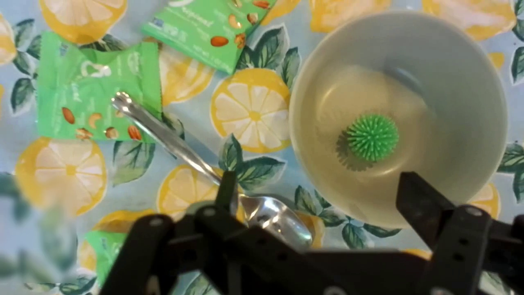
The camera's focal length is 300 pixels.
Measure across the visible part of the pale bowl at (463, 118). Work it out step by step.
Actual size ≈ 14.8 cm
Opposite edges: (298, 158), (497, 75)
Size in pixels = √((497 − 298)² + (158 − 75)²) = 216 px
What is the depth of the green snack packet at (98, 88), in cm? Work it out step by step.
Actual size ≈ 7.5 cm
Opposite edges: (96, 139), (101, 51)
Size in pixels = √((101 − 96)² + (139 − 51)²) = 88 px
Distance = focal length × actual size ÷ size in pixels = 300 × 7.5 ÷ 88 = 25.6 cm
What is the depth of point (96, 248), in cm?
25.8
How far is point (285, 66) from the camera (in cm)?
26.3
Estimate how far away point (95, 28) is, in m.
0.27
